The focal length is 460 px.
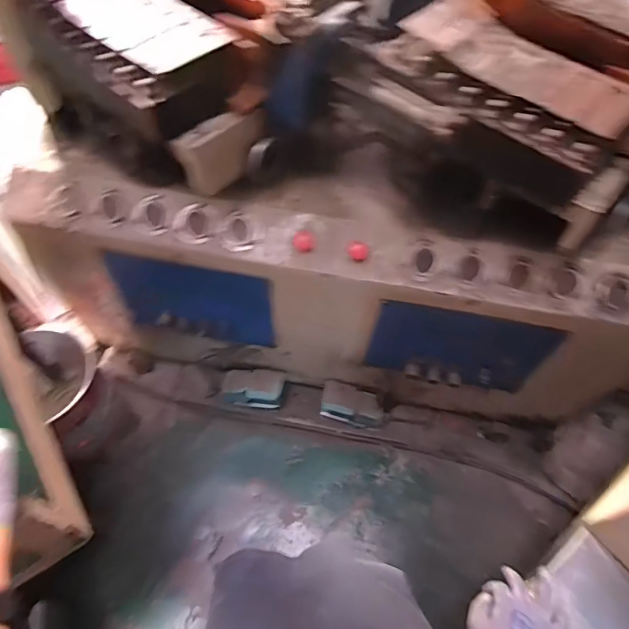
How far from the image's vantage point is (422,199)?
108.3 cm

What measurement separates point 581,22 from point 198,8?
29.24 inches

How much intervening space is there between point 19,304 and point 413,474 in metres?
1.288

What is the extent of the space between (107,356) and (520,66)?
1.450 meters

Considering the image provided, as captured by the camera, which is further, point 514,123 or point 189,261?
point 189,261

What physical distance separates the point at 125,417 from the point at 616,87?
4.854 ft

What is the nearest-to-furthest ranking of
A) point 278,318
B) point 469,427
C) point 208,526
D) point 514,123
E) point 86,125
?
point 514,123, point 86,125, point 278,318, point 208,526, point 469,427

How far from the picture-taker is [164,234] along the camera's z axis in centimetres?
105.1

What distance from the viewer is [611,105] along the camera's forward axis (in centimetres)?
74.4

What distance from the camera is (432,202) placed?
1071 millimetres

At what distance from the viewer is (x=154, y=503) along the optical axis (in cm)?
140.2

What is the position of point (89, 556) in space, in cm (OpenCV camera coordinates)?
(-63.4, 68.4, 130.1)

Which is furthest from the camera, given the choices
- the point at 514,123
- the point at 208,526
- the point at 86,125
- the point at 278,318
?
the point at 208,526

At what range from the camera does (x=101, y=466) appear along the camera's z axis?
1.391 m

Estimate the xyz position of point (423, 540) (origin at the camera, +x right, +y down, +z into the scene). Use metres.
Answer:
(0.315, 0.654, 1.333)

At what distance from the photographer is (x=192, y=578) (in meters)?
1.316

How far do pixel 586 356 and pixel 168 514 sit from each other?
127.9cm

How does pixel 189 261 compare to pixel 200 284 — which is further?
pixel 200 284

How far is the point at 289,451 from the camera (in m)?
1.500

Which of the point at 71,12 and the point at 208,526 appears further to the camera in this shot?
the point at 208,526

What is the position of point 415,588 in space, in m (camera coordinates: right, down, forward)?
(0.280, 0.762, 1.279)

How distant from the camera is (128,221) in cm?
105.0

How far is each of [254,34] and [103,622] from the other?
1.454 m
